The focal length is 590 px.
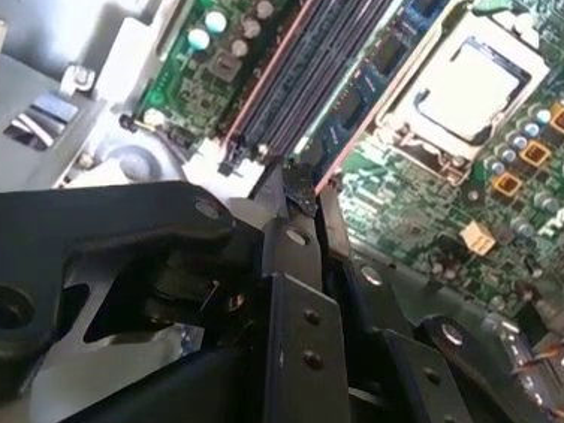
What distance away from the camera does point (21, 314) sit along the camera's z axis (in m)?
0.07

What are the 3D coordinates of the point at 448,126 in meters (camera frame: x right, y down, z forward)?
(0.073, -0.038, 0.264)

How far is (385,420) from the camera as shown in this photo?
0.09m

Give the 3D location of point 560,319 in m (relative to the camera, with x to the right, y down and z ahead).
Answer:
(0.139, 0.054, 0.295)

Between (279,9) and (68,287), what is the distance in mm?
178

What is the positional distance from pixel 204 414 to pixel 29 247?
33 mm

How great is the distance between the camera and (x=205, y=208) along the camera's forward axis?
11.3 centimetres

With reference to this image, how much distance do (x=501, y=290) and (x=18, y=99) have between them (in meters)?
0.25

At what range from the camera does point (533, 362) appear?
0.956ft

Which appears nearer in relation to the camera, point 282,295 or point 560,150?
point 282,295

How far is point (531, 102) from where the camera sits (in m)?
0.26

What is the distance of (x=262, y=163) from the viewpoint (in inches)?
10.58

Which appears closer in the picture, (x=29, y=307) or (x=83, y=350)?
(x=29, y=307)

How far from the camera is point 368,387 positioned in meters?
0.10

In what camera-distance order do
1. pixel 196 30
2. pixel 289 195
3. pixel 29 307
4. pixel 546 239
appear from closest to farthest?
pixel 29 307 → pixel 289 195 → pixel 196 30 → pixel 546 239

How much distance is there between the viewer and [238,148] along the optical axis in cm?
25.8

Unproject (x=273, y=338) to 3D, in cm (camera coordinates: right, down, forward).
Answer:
(-0.1, 1.8, 8.3)

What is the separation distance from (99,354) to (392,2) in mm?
194

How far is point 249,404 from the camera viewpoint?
0.07 m

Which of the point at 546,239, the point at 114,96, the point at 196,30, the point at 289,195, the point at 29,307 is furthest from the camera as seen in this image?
the point at 546,239

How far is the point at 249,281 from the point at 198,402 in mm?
36

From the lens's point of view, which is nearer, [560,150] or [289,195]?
[289,195]

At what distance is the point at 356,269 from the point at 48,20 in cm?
20.2
